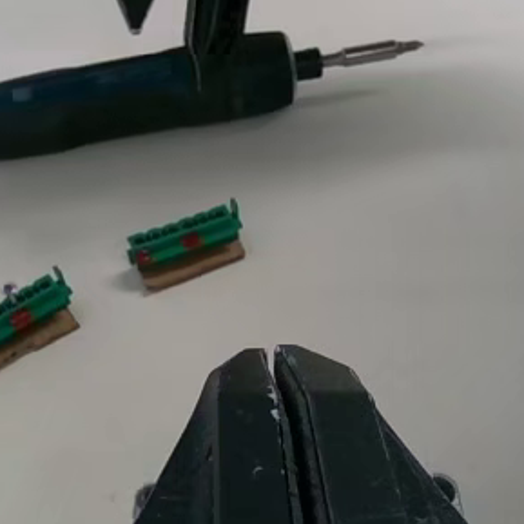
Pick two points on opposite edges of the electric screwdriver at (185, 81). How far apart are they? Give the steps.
Physical size ≈ 3.6 cm
Endpoints: (179, 47), (193, 125)
Apparent size = √((193 − 179)² + (125 − 47)²) = 79 px
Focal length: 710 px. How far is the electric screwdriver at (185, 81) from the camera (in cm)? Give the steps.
Distance = focal length × physical size / apparent size = 710 × 3.6 / 79 = 32.4 cm
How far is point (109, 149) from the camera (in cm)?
34.0
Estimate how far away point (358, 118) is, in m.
0.328
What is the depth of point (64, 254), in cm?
29.6
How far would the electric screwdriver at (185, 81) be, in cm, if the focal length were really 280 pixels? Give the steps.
Distance = focal length × physical size / apparent size = 280 × 3.6 / 79 = 12.8 cm
